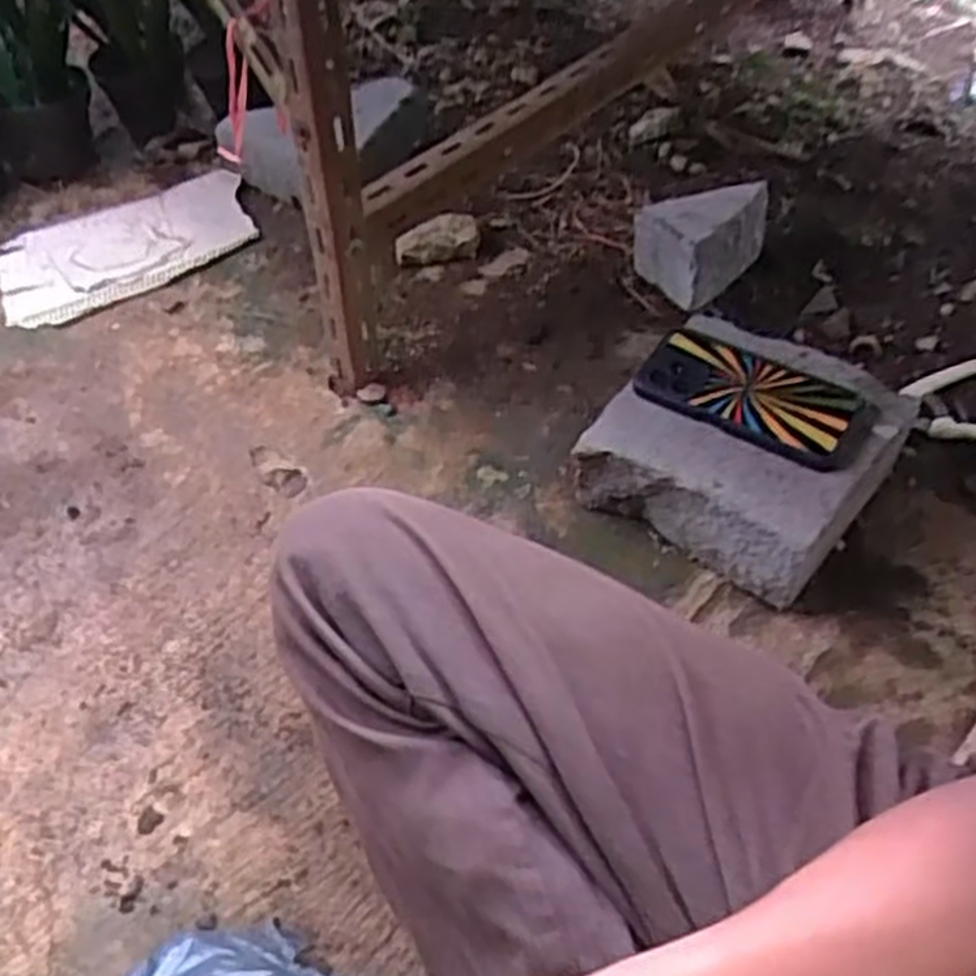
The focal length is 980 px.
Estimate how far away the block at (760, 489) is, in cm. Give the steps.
Endpoints: (620, 390), (857, 517)
Physical size ≈ 22.5 cm
Apparent size = √((857 − 620)² + (517 − 390)²) = 269 px
Distance = focal length × physical size / apparent size = 980 × 22.5 / 269 = 82.0 cm
